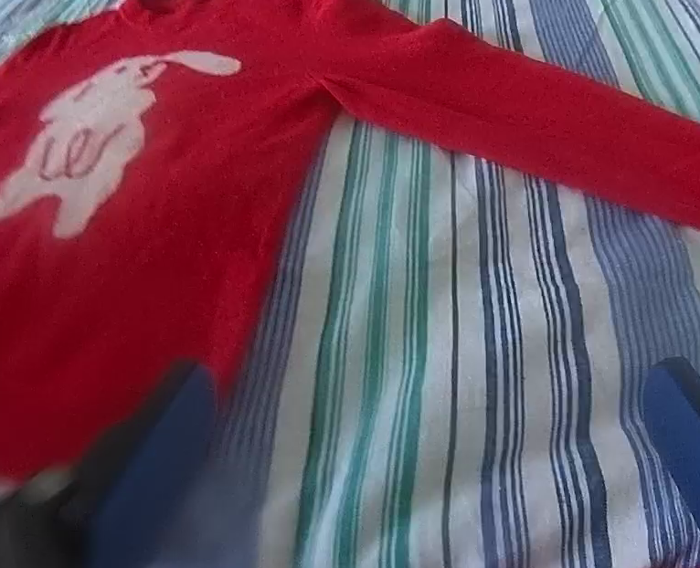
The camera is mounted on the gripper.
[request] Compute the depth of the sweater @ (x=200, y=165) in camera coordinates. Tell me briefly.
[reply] 339 millimeters from the camera.
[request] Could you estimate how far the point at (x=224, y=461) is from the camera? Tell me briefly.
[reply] 228 millimeters from the camera.
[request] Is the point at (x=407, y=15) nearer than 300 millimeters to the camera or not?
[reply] No
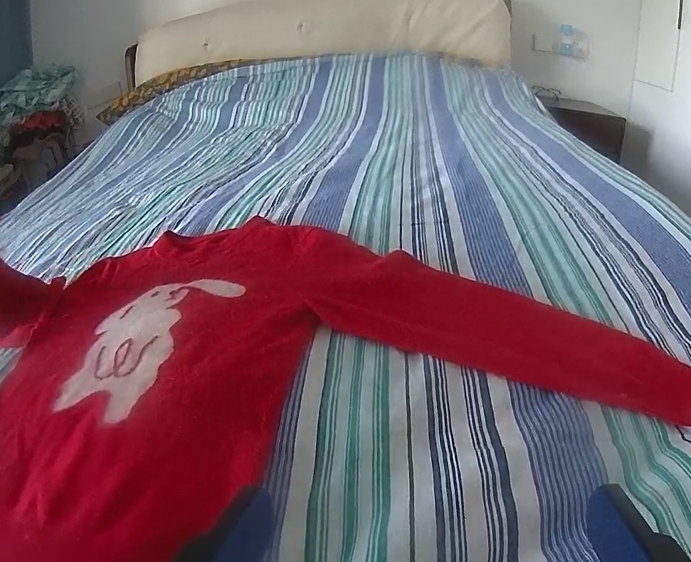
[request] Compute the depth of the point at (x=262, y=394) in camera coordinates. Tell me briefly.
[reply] 313 millimeters from the camera.
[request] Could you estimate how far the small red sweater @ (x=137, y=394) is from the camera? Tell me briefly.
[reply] 332 millimeters from the camera.
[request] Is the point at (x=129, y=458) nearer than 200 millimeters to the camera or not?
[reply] No
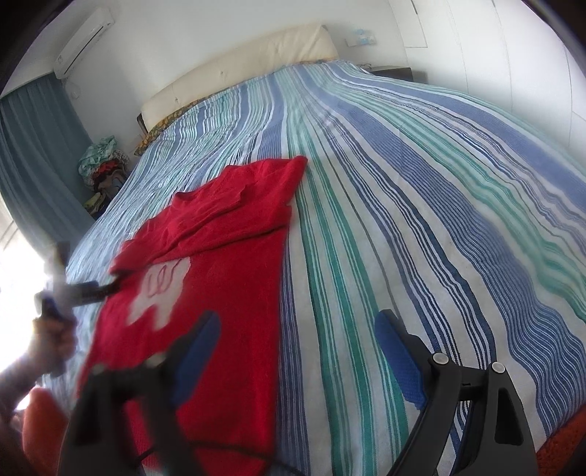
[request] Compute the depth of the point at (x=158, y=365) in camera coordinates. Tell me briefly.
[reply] 66 millimeters from the camera.
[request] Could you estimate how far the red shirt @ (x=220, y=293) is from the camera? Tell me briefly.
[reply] 210 millimeters from the camera.
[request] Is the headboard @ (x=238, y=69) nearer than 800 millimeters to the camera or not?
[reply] No
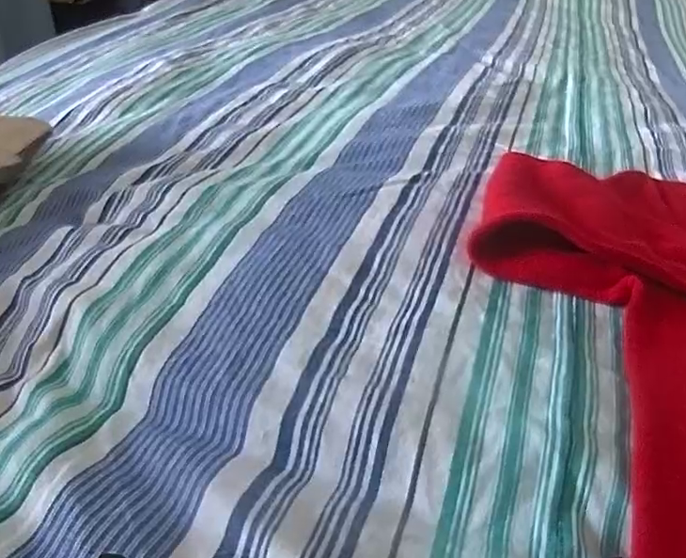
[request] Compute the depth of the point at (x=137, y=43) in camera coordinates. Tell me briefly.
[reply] 845 millimeters from the camera.
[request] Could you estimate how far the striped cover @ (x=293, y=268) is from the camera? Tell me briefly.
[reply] 318 millimeters from the camera.
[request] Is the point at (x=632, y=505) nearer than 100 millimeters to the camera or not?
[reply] No
